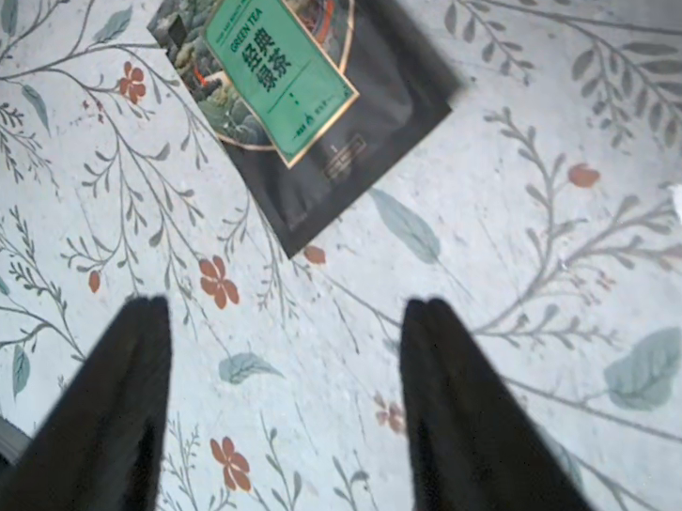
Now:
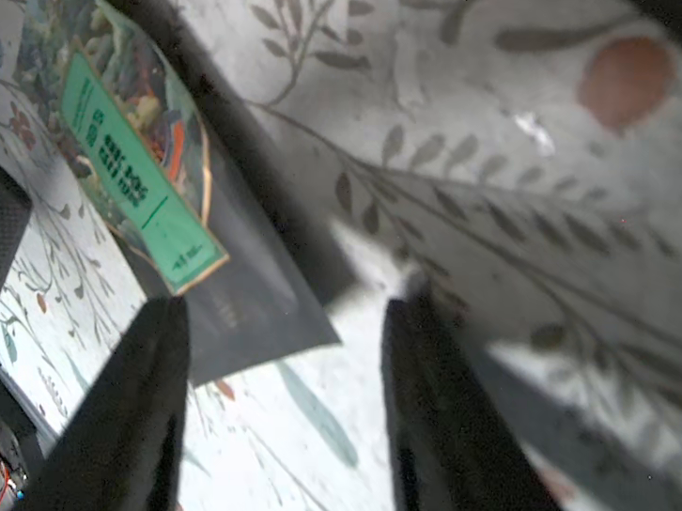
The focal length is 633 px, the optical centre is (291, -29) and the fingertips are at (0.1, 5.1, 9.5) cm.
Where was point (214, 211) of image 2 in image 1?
[351, 58]
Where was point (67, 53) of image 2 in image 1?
out of view
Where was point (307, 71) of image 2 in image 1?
out of view
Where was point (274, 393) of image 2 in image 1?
[367, 228]
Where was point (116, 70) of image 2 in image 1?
out of view
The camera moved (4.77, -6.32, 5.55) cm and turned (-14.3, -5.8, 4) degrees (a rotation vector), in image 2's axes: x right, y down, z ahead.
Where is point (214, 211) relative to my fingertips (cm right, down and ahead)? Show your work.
In image 1: (351, 58)
Lens distortion: small
Corrected for the turn = (351, 58) rotated by (14.3, 5.8, -4) degrees = (417, -107)
Disparity in y = -107 - 211 = -318 px
Pixels from centre = -107 - (-29) = -78 px
Depth = (focal length * move down - pixels from centre * move ahead) / disparity = (633 * (-6.32) - (-78) * 5.55) / (-318) = (-4000.56 - (-432.9)) / (-318) = -3567.66 / (-318) = 11.2 cm
Right of the camera ~ -1.4 cm
Down from the camera ~ 4.0 cm
Offset = (right, down, depth) - fingertips = (-1.4, 4.0, 11.2) - (0.1, 5.1, 9.5) = (-1.5, -1.1, 1.7) cm
Between the fingers? no
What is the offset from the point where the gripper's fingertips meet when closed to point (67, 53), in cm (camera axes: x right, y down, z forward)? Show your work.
In image 1: out of view, so can't triangulate
Depth by eye ~ 13.4 cm
Right of the camera = (x - centre x) * depth / focal length = (67 - 291) * 13.4 / 633 = -4.7 cm
Down from the camera = (y - centre y) * depth / focal length = (53 - (-29)) * 13.4 / 633 = 1.7 cm
Offset = (right, down, depth) - fingertips = (-4.7, 1.7, 13.4) - (0.1, 5.1, 9.5) = (-4.8, -3.4, 3.9) cm
Between the fingers? no
